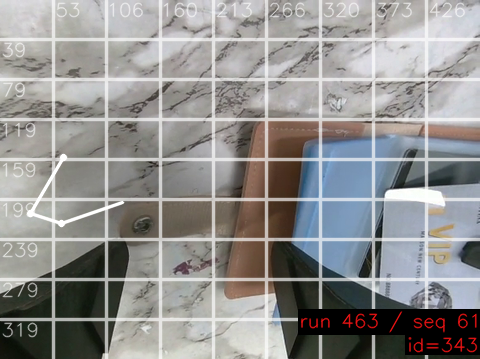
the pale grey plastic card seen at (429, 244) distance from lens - 19 cm.
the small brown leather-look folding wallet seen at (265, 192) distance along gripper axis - 3 cm.
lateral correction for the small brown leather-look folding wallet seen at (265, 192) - Right.
